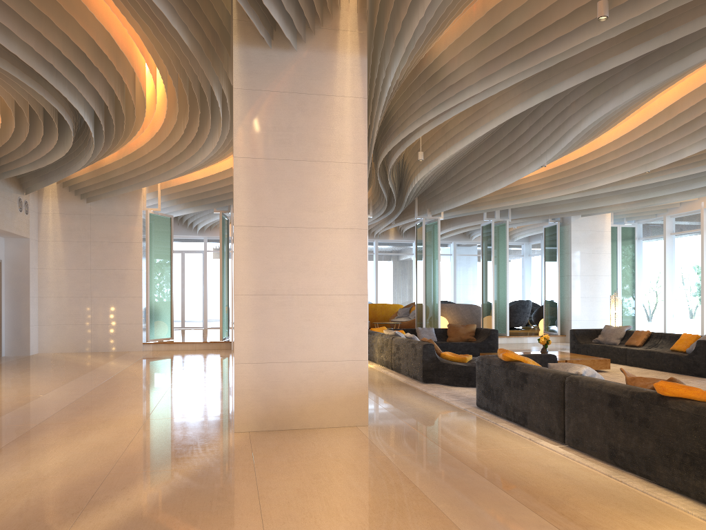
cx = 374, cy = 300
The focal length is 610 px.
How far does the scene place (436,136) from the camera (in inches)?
384

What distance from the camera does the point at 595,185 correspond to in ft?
41.1

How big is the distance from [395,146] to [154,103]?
3.71 metres

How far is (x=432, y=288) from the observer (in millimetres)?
16842

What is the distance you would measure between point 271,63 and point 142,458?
3.62 metres

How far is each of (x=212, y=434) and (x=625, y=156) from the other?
902 centimetres

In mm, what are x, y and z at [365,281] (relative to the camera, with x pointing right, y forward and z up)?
(-80, 5833, 176)

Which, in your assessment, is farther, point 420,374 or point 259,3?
point 420,374

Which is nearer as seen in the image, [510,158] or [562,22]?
[562,22]

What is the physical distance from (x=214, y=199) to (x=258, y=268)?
9871 millimetres

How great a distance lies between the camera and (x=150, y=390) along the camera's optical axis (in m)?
8.22

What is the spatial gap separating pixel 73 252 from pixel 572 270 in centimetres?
1285

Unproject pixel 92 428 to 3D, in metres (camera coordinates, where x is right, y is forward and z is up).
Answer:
(-2.64, 5.74, -1.21)

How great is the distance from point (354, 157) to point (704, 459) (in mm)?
3852

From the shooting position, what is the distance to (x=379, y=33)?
6238 millimetres

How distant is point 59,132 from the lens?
9848 mm

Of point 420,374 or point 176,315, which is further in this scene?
point 176,315

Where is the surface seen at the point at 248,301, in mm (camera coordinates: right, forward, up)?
(-1147, 5582, -8)

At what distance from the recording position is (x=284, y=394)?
565cm

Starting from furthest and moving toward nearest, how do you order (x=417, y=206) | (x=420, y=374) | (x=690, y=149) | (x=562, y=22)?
1. (x=417, y=206)
2. (x=690, y=149)
3. (x=420, y=374)
4. (x=562, y=22)

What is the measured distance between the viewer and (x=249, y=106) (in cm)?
559

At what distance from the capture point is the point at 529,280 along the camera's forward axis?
81.7 feet

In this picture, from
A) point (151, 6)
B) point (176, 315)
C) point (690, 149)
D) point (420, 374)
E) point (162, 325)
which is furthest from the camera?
point (176, 315)
